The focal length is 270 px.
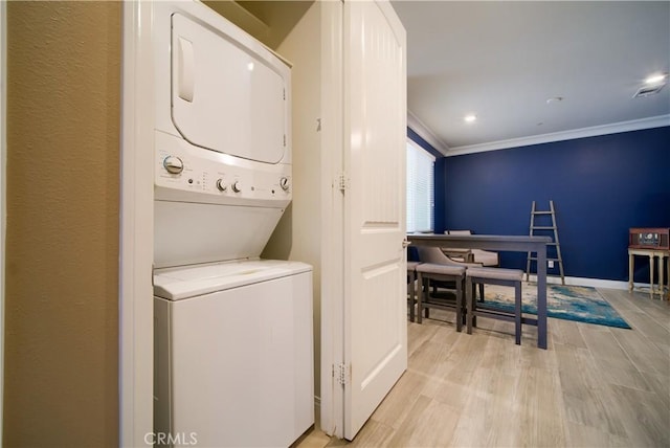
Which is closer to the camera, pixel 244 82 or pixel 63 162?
pixel 63 162

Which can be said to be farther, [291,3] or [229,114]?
[291,3]

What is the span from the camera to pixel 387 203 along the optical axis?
1.53 meters

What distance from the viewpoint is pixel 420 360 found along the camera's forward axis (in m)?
1.93

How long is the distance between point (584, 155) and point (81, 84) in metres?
5.80

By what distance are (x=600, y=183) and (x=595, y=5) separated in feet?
10.8

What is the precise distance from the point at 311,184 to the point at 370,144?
359 mm

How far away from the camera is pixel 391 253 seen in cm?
157

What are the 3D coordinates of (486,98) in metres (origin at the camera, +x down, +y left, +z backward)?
(-1.50, -1.81, -3.20)

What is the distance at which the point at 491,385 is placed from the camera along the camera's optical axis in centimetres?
162

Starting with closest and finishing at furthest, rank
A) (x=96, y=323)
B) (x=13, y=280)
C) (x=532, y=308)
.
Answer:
1. (x=13, y=280)
2. (x=96, y=323)
3. (x=532, y=308)

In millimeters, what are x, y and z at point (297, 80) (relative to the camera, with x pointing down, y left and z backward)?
(-763, 197, -1417)

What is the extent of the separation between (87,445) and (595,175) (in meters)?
5.90

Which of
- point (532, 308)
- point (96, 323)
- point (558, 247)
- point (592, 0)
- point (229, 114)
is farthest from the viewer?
point (558, 247)

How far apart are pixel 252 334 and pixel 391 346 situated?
0.95 meters

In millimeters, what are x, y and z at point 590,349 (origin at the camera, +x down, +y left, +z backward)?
(977, -1998, -2088)

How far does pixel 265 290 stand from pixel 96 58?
782mm

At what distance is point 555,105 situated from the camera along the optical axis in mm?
3344

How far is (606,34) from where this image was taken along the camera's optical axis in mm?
2115

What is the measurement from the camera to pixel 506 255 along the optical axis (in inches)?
184

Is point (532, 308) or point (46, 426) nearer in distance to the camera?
point (46, 426)

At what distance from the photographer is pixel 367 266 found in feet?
4.37

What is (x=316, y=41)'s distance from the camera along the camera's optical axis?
136 centimetres
